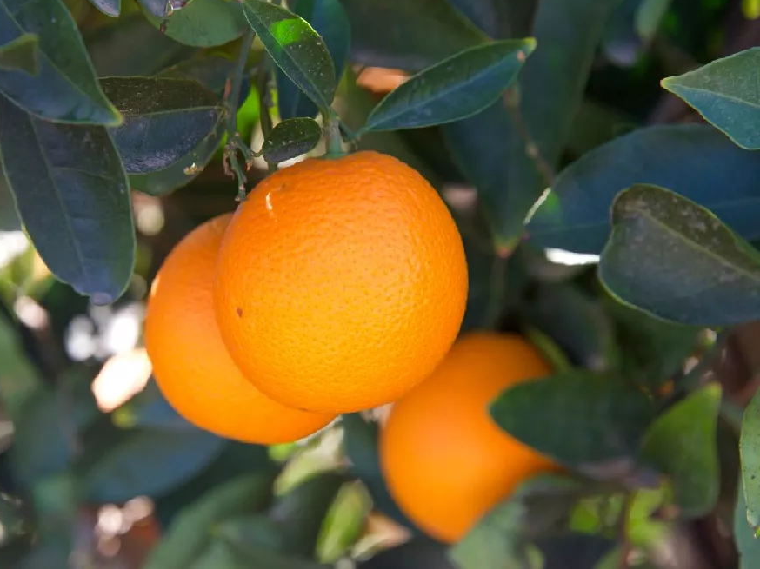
> is point (x=675, y=434) behind the orange located at (x=340, y=281) depth-wise
True or false?
True.
> Estimate how far from the lens the dark green leaf located at (x=69, y=198) is.
~408 millimeters.
> From where this photo was taken, how far away is point (x=203, y=354)?
~443 millimeters.
> Has point (x=174, y=320) got more than 200 millimeters of space between it and the camera? True or false?
True.
> how far is it the orange located at (x=340, y=281) to the dark green leaf located at (x=69, y=198)
~85 millimeters.
